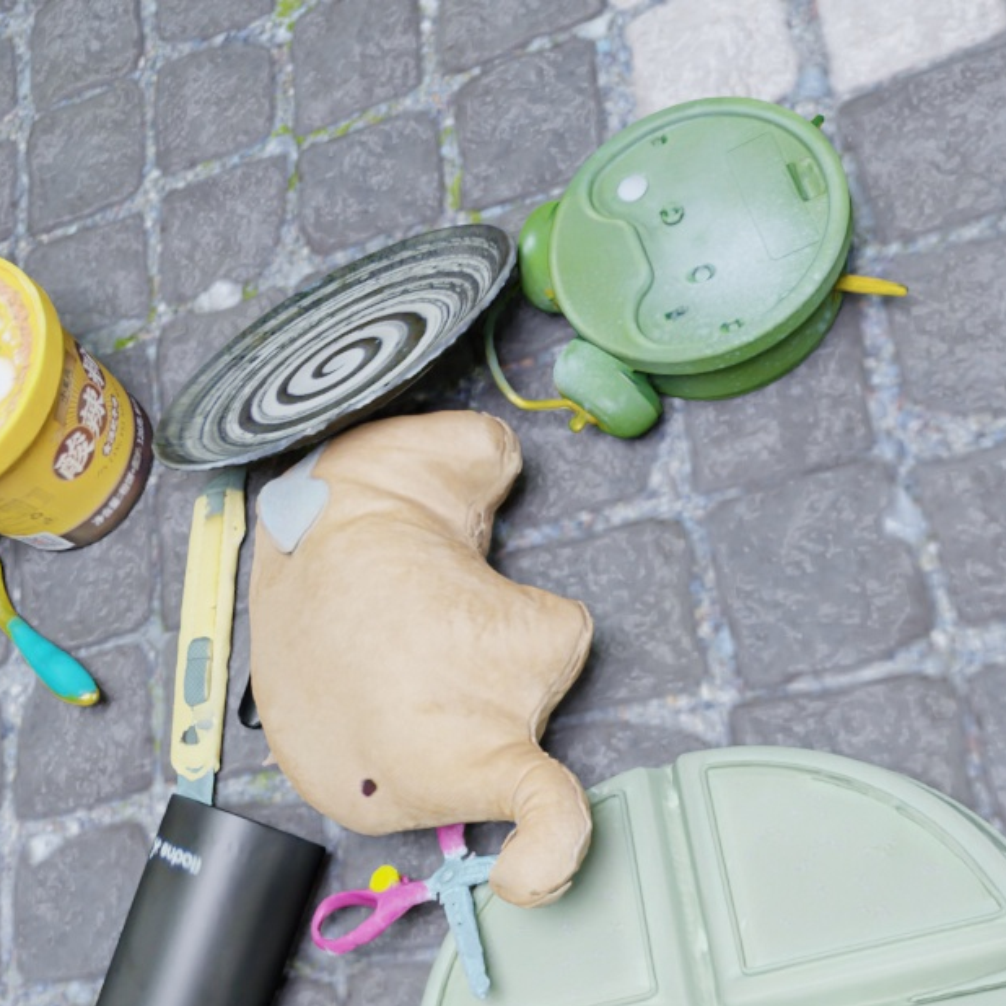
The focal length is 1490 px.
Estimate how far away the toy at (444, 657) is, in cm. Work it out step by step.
Endpoints: (500, 419), (500, 898)
Real size ≈ 18.6 cm
Apparent size = 898 - 419 = 479 px
Distance = focal length × real size / apparent size = 1490 × 18.6 / 479 = 57.9 cm
